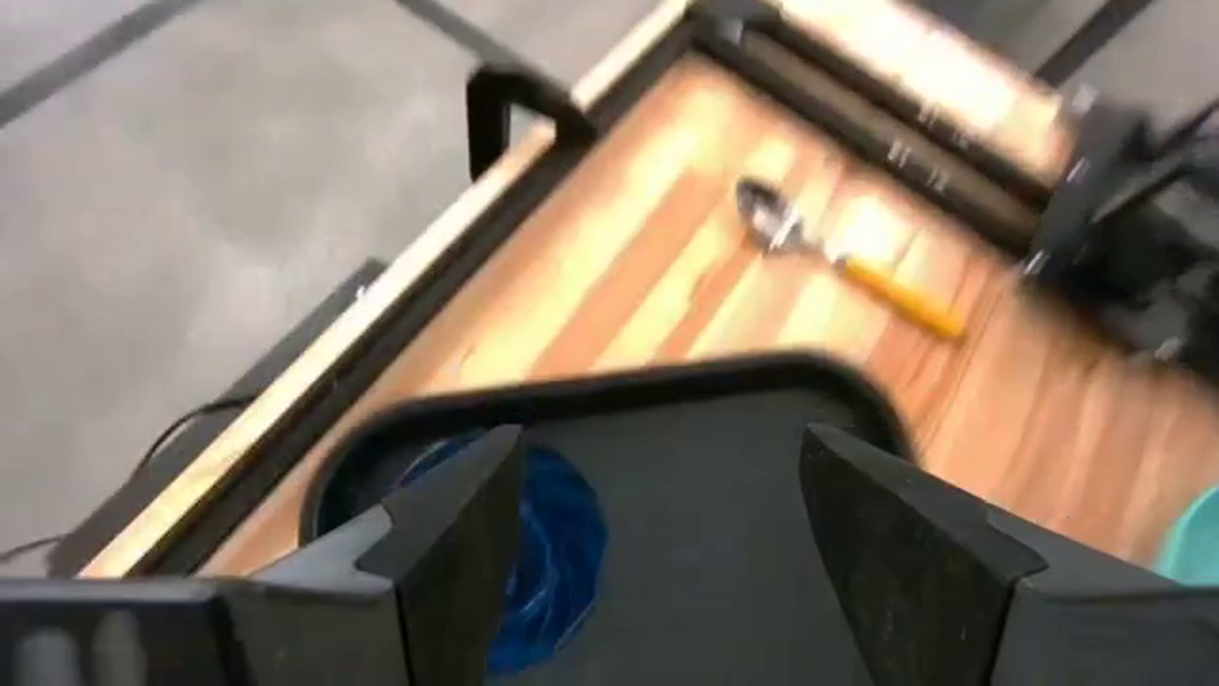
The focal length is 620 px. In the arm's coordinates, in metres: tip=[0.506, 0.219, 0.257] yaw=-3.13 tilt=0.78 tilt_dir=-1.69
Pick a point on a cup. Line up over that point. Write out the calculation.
Cup: pixel (549, 559)
Going straight down, the gripper lands at: (576, 566)
Gap right in the image ~ -0.014 m
Gap up in the image ~ 0.003 m
Image right, in the arm's axes = (cos(yaw), sin(yaw)) = (cos(-3.13), sin(-3.13)) = (-1.000, -0.012)
Image up, in the arm's axes = (-sin(yaw), cos(yaw)) = (0.012, -1.000)
Move = gap right * image right + gap up * image up = -0.014 * (-1.000, -0.012) + 0.003 * (0.012, -1.000) = (0.014, -0.003) m
Target = tip + move = (0.506, 0.219) + (0.014, -0.003) = (0.520, 0.216) m
Distance to move = sqrt(0.014**2 + (-0.003)**2) = 0.014 m
Lined up before moving (within 0.02 m)? 0.014 < 0.02, so yes
